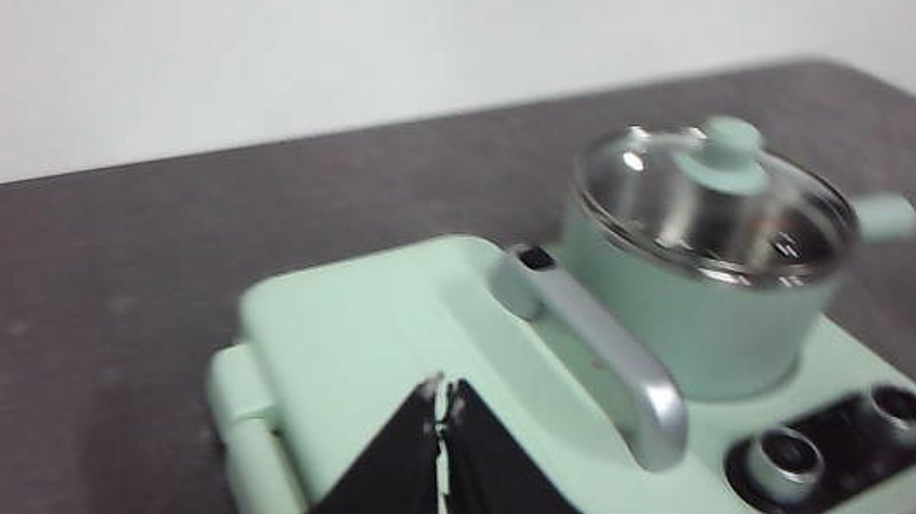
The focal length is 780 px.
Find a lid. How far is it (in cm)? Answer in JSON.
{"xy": [712, 205], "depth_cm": 44.8}
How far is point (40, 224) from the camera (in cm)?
62.2
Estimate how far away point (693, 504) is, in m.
0.341
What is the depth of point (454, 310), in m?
0.442
